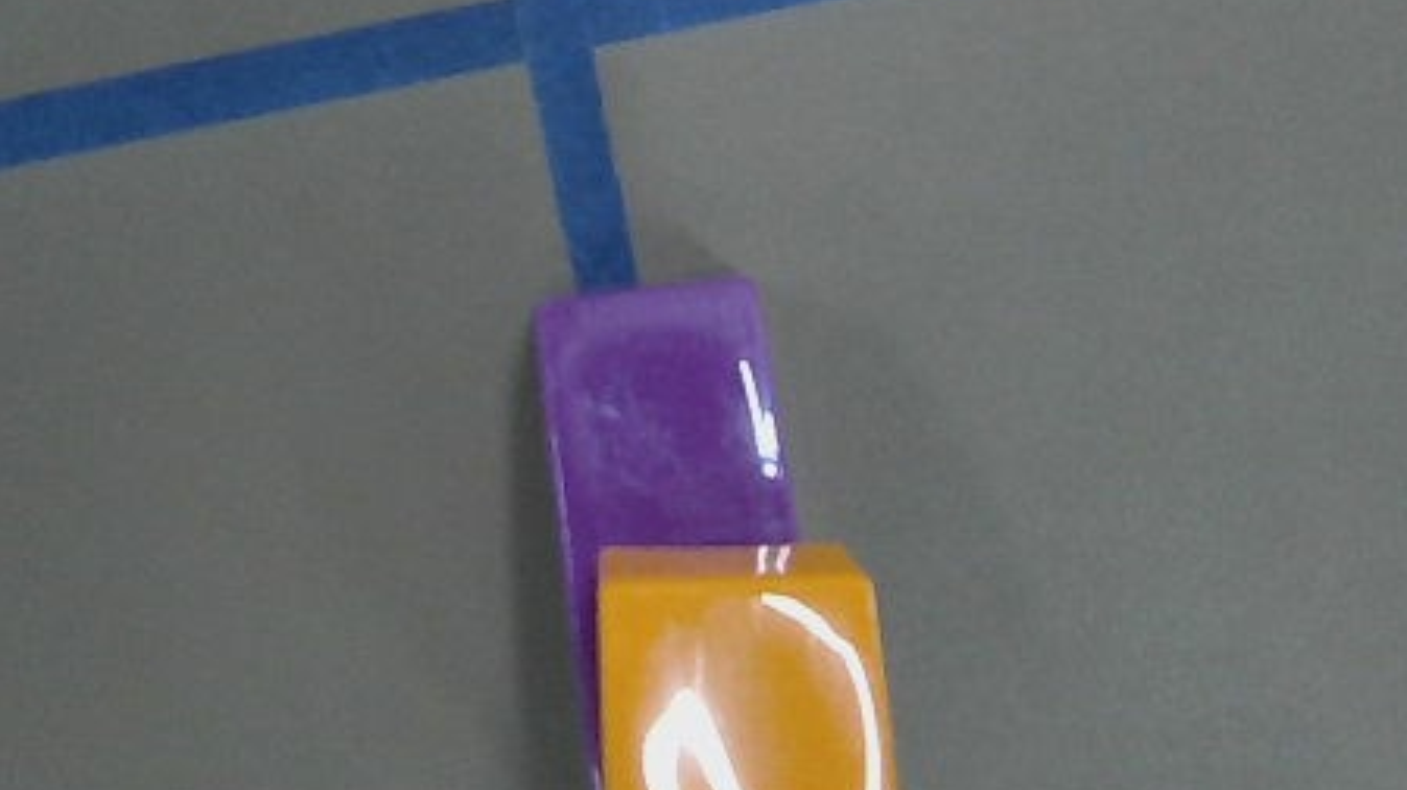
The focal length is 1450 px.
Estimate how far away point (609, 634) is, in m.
0.16
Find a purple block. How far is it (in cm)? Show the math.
Pixel: (653, 374)
Edge pixels: (562, 532), (789, 504)
Apparent span = sqrt((789 - 562)^2 + (532 - 504)^2) = 229 px
Physical span ≈ 3.1 cm
Depth = focal length * physical span / apparent span = 1450 * 3.1 / 229 = 19.6 cm
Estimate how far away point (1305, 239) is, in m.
0.22
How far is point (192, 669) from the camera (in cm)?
22.0
